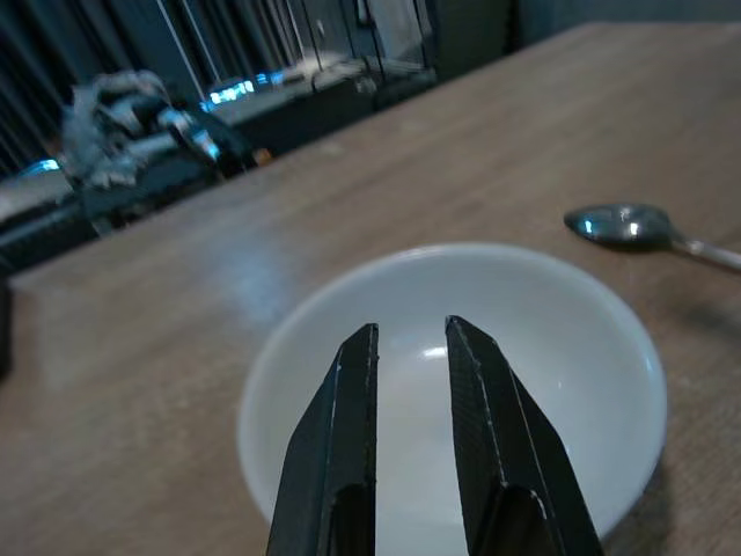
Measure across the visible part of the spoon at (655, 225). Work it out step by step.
Real span ≈ 2.5 cm
Opposite edges: (651, 249), (659, 209)
Span in the image = √((659 - 651)² + (249 - 209)²) = 41 px
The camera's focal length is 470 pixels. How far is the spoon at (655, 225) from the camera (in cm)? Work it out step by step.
Depth = focal length · real span / span in the image = 470 · 2.5 / 41 = 28.7 cm
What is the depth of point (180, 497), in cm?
22.0
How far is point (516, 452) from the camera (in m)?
0.070
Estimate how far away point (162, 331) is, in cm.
33.4
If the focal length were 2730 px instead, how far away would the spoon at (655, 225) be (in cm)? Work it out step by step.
Depth = focal length · real span / span in the image = 2730 · 2.5 / 41 = 166.5 cm
